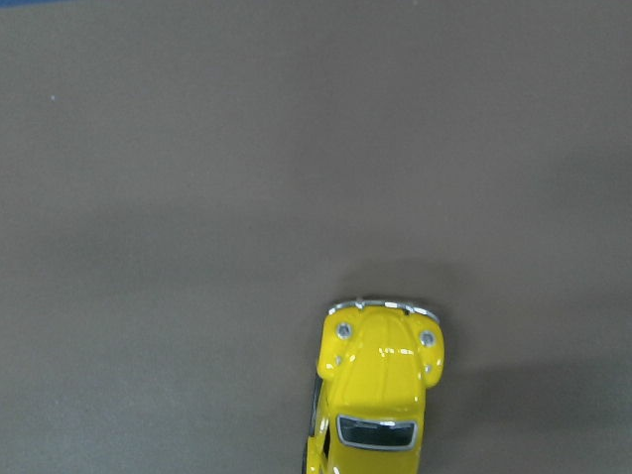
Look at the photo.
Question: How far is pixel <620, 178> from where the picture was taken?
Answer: 16.6 centimeters.

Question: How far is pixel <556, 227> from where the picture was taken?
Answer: 17.4 centimeters.

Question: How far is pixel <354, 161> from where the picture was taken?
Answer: 16.4 centimeters.

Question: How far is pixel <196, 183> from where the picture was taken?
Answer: 16.8 centimeters.

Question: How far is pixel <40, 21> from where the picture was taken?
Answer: 14.6 centimeters.

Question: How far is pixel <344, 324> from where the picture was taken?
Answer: 17.4 centimeters.

